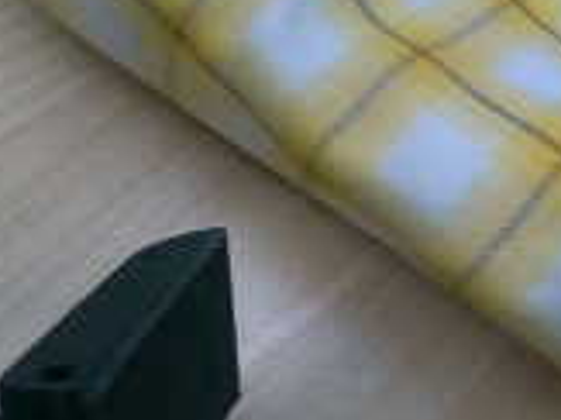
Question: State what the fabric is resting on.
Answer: The fabric is on a light wood-grain surface.

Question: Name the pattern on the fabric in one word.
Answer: Checked

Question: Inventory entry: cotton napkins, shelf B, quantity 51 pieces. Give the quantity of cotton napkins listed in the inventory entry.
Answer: The entry lists 51 pieces.

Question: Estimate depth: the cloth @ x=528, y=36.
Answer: Maybe 134 mm.

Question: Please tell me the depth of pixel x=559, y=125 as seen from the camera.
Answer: Maybe 120 mm.

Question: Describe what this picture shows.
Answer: A yellow and white checked cloth with dark lines lies on a light wood-grain surface, with a black gripper part at the lower left.

